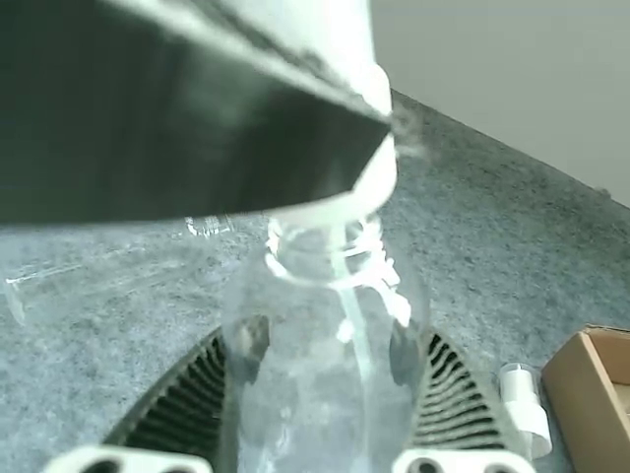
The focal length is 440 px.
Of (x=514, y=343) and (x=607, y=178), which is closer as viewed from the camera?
(x=514, y=343)

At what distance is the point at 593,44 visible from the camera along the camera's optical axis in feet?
1.252

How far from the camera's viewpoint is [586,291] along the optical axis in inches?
12.90

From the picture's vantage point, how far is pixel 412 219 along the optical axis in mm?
344

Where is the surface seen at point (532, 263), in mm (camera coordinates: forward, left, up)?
(337, -155, -20)

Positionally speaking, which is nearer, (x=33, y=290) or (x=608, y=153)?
(x=33, y=290)

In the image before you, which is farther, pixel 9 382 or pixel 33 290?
pixel 33 290

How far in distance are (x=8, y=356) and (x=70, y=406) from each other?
4.0cm

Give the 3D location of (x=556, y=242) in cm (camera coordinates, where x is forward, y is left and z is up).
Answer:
(36.3, -18.7, -0.5)

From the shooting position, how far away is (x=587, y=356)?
0.226 metres

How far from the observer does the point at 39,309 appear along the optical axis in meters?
0.220

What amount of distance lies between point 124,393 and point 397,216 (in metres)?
0.220

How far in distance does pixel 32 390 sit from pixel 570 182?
0.457 meters

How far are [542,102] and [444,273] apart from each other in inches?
9.03

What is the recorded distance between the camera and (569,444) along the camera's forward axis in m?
0.225

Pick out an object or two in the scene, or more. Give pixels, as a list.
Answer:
- clear bottle (305, 424)

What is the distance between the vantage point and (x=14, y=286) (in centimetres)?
22.6

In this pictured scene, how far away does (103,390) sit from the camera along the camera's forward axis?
200 millimetres
